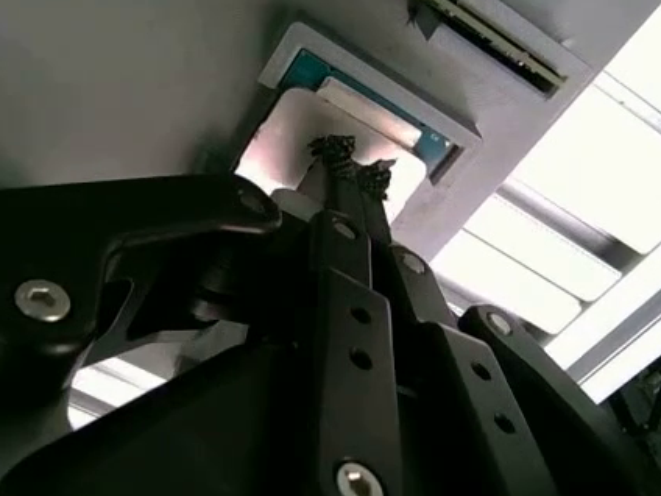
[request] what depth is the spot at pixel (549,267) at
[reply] 8.1 in
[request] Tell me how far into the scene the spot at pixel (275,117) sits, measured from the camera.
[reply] 6.0 in
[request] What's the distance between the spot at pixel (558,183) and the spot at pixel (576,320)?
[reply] 2.2 in
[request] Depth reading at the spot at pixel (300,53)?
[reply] 5.8 in
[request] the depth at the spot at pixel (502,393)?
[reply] 3.7 in
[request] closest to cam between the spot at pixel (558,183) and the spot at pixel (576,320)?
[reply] the spot at pixel (558,183)
